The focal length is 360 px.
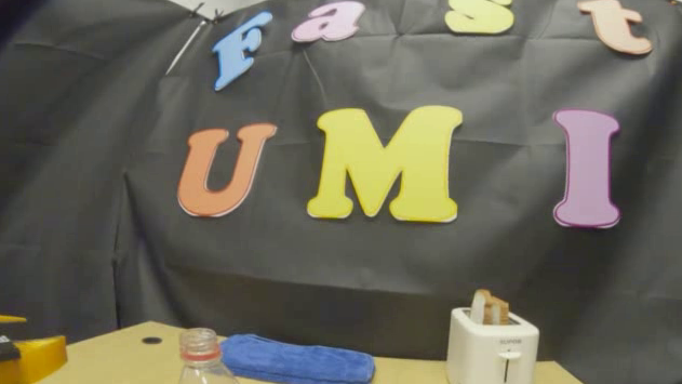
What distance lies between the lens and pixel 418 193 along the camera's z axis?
754mm

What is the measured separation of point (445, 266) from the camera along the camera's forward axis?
69.0cm

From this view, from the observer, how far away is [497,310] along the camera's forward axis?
1.683ft

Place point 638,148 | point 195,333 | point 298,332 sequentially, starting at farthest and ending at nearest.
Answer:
point 298,332 → point 638,148 → point 195,333

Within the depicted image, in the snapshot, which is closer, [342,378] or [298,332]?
[342,378]

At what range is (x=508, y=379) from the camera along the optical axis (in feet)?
1.32

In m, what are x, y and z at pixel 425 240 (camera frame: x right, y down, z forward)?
(0.180, 0.117, 0.722)

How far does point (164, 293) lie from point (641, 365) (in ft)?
4.38

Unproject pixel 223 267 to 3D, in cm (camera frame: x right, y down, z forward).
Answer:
(-33.7, 21.4, 91.3)

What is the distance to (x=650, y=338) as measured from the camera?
1.398 ft

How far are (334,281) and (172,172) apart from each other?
0.76 meters

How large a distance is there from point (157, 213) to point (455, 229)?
978 mm

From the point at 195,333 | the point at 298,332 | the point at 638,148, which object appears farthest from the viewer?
the point at 298,332

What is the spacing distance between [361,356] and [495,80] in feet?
2.62

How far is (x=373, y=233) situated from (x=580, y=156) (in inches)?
19.19

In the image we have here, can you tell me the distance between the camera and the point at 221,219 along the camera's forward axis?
96.7cm

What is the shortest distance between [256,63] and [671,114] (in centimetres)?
122.5

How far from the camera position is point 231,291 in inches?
34.78

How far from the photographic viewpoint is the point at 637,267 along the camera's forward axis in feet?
1.60

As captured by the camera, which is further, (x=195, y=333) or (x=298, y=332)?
(x=298, y=332)

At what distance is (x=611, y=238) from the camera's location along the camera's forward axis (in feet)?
1.75

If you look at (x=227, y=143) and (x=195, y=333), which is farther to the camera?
(x=227, y=143)

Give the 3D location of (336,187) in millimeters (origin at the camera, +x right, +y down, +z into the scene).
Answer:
(-11, -12, 843)
